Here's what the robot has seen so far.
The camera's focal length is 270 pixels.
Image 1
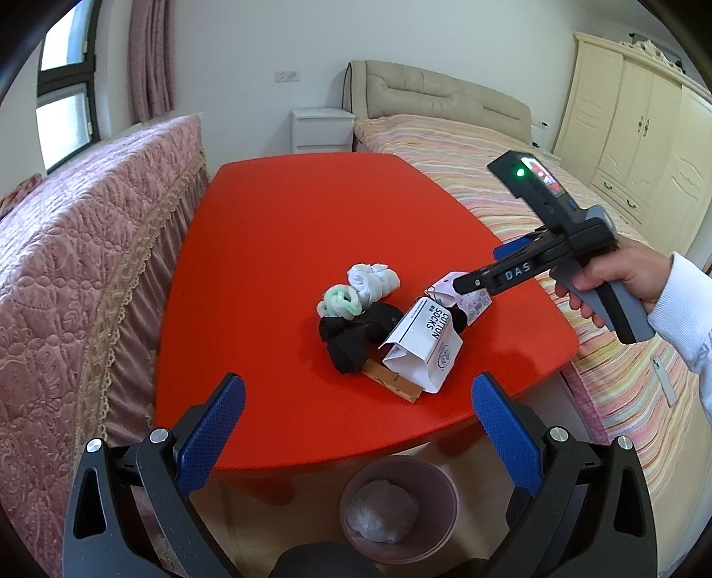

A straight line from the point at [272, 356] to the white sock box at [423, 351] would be 140 mm long.
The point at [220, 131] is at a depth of 1419 mm.
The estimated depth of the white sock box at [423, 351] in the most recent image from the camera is 211 mm.
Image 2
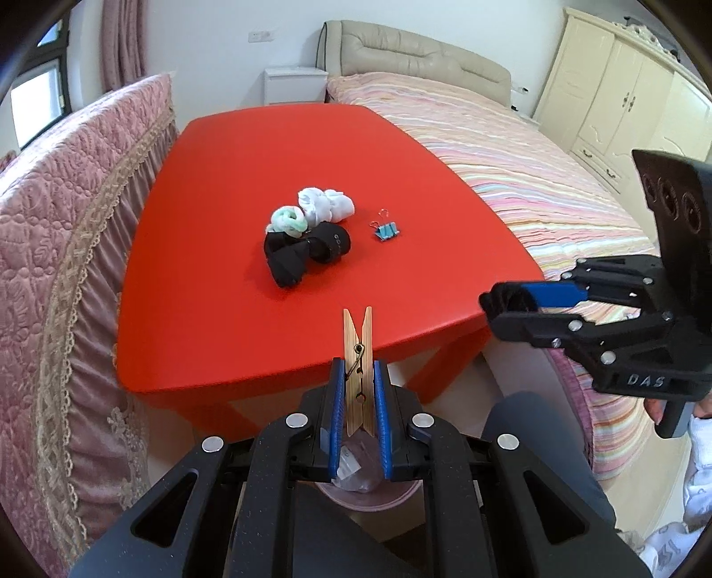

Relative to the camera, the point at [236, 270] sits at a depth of 250 mm.
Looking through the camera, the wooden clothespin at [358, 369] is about 119 mm away.
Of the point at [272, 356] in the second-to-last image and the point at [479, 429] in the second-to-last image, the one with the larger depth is the point at [479, 429] in the second-to-last image.
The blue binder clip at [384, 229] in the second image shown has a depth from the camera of 302 mm.
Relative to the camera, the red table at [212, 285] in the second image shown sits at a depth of 235 mm.
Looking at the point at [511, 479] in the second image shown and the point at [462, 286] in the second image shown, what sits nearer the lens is the point at [511, 479] in the second image shown.
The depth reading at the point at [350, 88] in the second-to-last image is 1359 mm.
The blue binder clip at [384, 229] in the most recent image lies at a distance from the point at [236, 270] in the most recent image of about 166 mm.
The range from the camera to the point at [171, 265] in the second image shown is 240 mm.
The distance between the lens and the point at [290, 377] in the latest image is 212 mm.
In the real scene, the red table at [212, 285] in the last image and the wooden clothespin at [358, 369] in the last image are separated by 187 mm, point to point.
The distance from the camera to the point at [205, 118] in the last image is 520 mm.
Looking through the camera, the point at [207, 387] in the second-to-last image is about 216 mm away.
